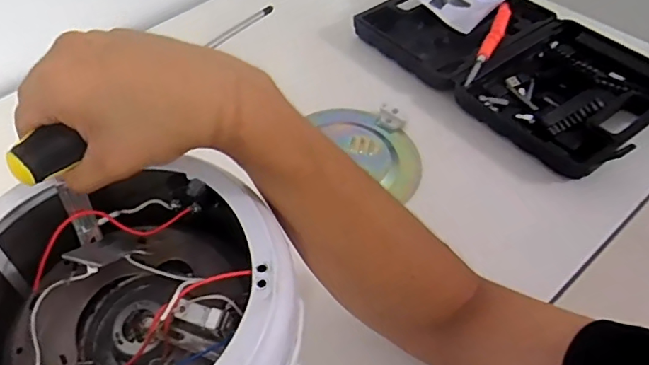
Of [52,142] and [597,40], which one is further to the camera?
[597,40]

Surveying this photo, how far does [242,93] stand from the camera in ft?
0.906

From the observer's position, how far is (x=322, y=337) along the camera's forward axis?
16.76 inches

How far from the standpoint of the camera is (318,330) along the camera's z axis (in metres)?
0.426

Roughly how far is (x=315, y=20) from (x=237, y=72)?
1.466 feet

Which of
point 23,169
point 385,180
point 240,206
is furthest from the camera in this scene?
point 385,180

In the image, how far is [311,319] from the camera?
425mm

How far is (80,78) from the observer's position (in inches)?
9.74

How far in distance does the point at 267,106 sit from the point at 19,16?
90.3cm

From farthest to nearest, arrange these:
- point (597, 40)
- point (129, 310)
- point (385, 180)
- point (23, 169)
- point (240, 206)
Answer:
point (597, 40), point (385, 180), point (129, 310), point (240, 206), point (23, 169)

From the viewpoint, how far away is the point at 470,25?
0.661 m

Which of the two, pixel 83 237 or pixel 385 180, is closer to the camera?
pixel 83 237

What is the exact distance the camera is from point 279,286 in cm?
28.3

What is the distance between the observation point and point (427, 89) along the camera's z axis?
0.623 meters

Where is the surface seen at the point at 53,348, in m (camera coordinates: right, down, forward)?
(-0.171, 0.105, 0.312)

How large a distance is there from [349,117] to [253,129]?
0.339 meters

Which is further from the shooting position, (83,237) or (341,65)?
(341,65)

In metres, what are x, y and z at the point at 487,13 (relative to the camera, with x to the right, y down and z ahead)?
(0.200, -0.210, 0.670)

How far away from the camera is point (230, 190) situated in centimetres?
31.5

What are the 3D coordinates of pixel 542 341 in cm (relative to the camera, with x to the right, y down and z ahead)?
(12.7, 9.4, 32.7)

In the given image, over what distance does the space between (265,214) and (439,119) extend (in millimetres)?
343

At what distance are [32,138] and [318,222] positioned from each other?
0.171 meters

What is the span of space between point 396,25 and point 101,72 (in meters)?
0.485
